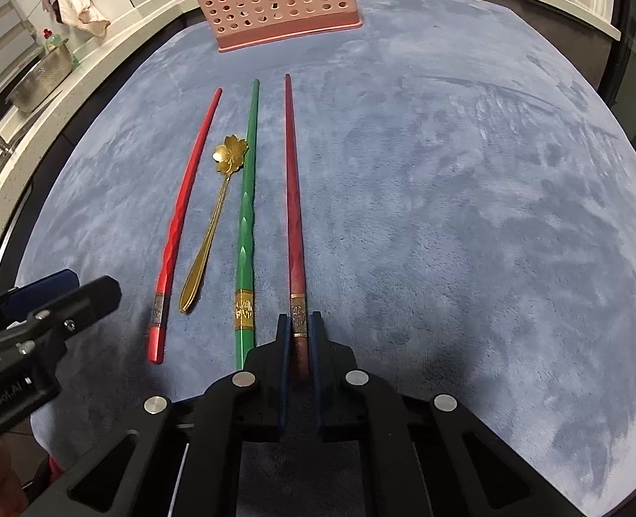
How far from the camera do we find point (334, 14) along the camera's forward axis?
236 millimetres

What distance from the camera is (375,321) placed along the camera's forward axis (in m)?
0.122

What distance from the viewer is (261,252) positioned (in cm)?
14.7

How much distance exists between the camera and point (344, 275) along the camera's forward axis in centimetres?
13.4

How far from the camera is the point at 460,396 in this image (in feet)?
0.330

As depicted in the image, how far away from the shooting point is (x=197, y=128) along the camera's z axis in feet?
0.681

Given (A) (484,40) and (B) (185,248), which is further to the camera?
(A) (484,40)

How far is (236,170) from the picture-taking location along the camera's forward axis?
0.573ft

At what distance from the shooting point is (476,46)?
206mm

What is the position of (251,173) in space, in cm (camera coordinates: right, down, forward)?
(-4.1, -5.3, 16.9)

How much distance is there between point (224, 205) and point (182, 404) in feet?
0.413

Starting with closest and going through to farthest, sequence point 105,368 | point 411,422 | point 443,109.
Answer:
point 411,422 → point 105,368 → point 443,109

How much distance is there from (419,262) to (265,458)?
0.115 meters

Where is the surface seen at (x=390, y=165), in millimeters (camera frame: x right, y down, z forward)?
(42, -53, 156)

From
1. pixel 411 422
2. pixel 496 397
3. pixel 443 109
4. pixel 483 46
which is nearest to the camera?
pixel 411 422

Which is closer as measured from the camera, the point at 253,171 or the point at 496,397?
the point at 496,397

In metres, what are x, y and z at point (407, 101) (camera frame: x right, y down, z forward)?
(0.066, -0.113, 0.178)

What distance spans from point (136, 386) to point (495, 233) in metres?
0.213

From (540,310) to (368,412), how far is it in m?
0.105

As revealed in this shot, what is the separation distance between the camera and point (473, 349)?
0.108 meters

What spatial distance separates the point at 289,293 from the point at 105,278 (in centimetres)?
9.3

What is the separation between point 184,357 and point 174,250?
0.211 ft

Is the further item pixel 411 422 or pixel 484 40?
pixel 484 40
